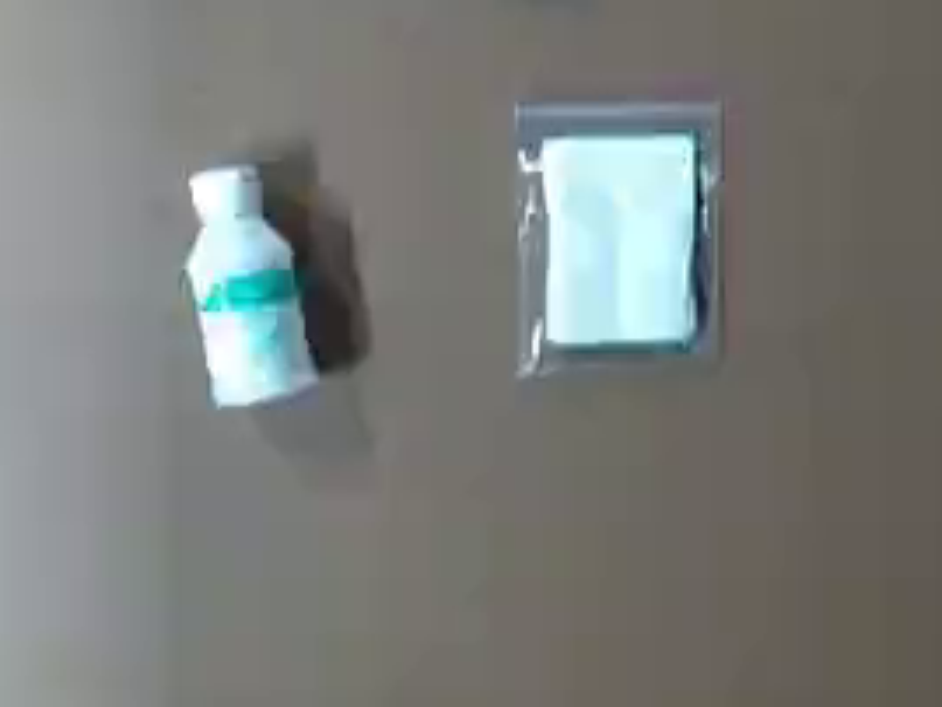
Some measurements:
Question: Roughly how long would you say the bottle located at (243, 264) is in cm?
Answer: 10.0

Question: I'm curious how wide the bottle located at (243, 264) is. Measure in cm.
Answer: 4.3

Question: distance camera the bottle located at (243, 264)
Measure in cm.
Answer: 56.8

